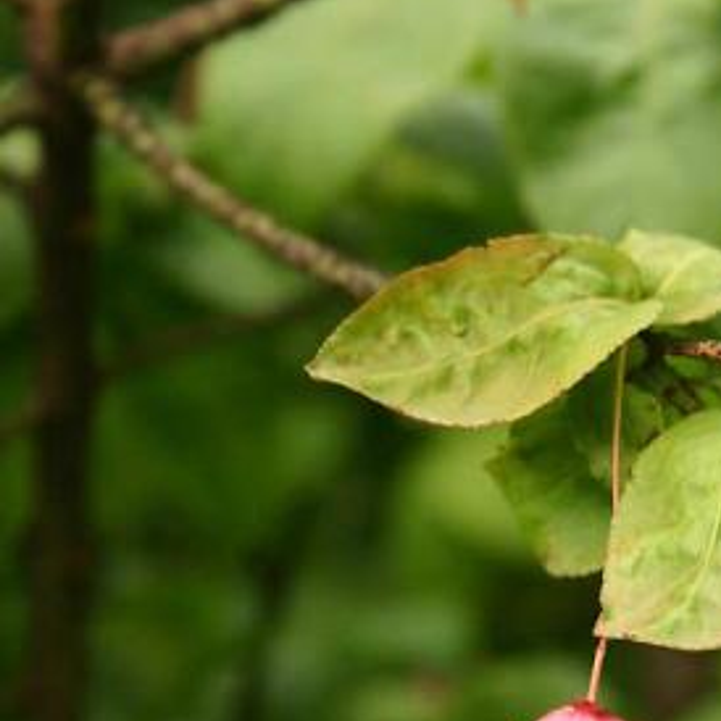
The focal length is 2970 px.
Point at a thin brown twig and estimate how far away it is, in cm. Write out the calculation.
Pixel: (222, 196)
Endpoints: (74, 85), (367, 296)
Size in the image = sqrt((367 - 74)^2 + (296 - 85)^2) = 361 px
Actual size: about 2.9 cm
Depth = focal length * actual size / size in the image = 2970 * 2.9 / 361 = 23.9 cm
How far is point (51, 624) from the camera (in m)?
0.307
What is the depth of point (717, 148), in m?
0.292
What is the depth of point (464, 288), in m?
0.206
